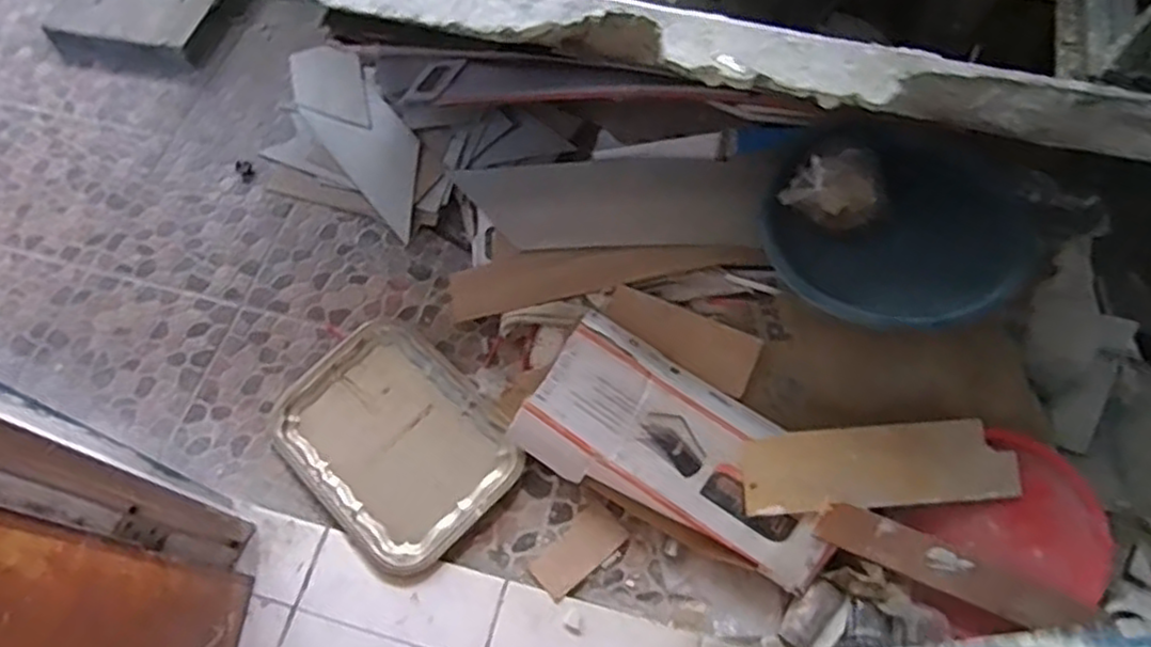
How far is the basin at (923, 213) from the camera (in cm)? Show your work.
Edge pixels: (760, 226), (1038, 228)
True size ≈ 41.3 cm
Size in pixels = √((1038 - 760)² + (228 - 226)²) = 278 px
Focal length ≈ 730 px
Depth = focal length · true size / size in pixels = 730 · 41.3 / 278 = 108.4 cm
